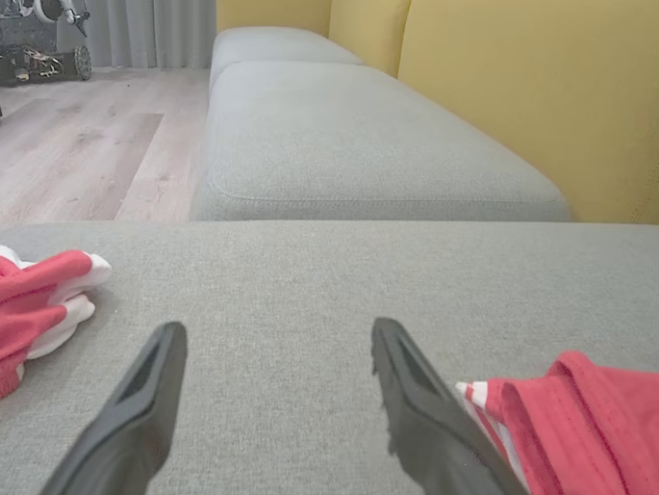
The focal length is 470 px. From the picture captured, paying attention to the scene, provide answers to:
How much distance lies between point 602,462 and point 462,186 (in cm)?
55.8

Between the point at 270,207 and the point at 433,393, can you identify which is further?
the point at 270,207

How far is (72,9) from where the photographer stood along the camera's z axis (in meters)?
2.902

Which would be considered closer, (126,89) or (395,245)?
(395,245)

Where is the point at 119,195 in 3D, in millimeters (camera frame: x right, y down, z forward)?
(-661, -168, 1439)

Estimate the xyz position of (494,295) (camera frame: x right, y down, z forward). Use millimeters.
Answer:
(127, 38, 376)

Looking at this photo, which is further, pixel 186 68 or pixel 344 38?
pixel 186 68

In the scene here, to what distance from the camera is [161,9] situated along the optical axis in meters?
3.404

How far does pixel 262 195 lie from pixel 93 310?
355mm

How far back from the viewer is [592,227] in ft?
1.776

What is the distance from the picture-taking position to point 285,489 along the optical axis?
21.5 centimetres

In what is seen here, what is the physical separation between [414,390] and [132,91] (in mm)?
3108

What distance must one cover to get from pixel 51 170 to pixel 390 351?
179.5 centimetres

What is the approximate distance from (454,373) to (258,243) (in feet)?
0.717

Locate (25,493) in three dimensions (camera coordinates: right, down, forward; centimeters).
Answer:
(-14.5, 11.7, 19.7)

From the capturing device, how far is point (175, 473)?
21.5 centimetres

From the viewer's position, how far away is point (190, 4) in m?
3.438

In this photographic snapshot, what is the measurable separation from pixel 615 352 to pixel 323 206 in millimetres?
404

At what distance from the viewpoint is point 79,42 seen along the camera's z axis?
2.998 m

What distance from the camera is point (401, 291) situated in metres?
0.370

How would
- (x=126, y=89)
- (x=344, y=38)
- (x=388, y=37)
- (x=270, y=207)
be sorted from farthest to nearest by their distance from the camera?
(x=126, y=89), (x=344, y=38), (x=388, y=37), (x=270, y=207)

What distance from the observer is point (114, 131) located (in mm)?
2015

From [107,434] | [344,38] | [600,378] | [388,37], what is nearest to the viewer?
[107,434]
